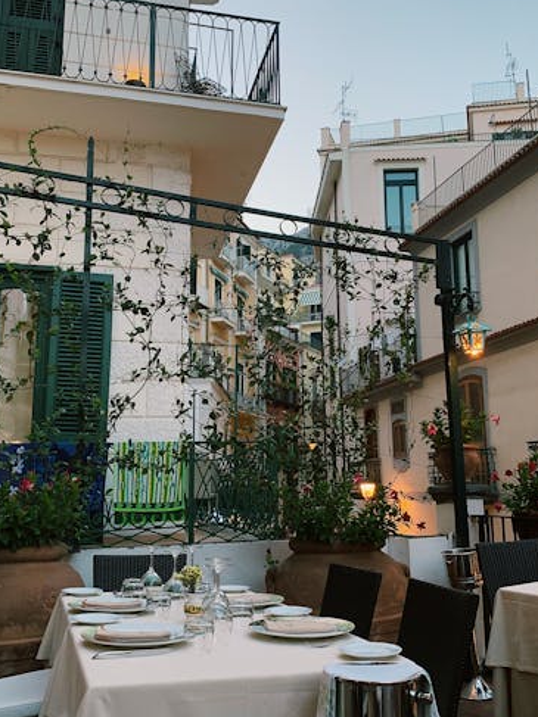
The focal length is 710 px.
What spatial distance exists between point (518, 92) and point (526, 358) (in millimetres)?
15525

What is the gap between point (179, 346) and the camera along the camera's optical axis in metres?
6.93

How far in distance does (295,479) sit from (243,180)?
4343 mm

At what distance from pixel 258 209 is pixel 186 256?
2476 mm

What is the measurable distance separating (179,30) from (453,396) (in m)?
5.17

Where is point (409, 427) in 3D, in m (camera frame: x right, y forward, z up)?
(3.37, 17.09, -1.66)

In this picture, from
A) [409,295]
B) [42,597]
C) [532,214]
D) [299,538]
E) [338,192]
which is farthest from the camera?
[338,192]

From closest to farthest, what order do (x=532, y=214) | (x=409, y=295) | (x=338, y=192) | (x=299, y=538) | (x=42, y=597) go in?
(x=42, y=597)
(x=299, y=538)
(x=409, y=295)
(x=532, y=214)
(x=338, y=192)

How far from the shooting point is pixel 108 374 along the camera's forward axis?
21.8 ft

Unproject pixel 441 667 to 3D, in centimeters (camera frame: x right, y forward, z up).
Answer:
(56, 234, -101)

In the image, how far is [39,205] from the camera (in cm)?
664

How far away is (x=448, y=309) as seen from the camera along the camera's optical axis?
518cm

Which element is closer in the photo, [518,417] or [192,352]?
[192,352]

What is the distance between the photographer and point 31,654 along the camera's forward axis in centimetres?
358

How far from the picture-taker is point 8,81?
642 cm

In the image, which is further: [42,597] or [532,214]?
[532,214]

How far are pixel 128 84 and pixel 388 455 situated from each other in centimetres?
1411

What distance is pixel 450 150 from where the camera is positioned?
73.8 ft

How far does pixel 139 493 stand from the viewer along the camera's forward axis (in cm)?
556

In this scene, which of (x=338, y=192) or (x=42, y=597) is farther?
(x=338, y=192)

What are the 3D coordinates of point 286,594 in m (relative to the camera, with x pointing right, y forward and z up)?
(0.11, 4.34, -1.42)

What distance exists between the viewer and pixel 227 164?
781cm

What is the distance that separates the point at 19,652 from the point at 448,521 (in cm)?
304
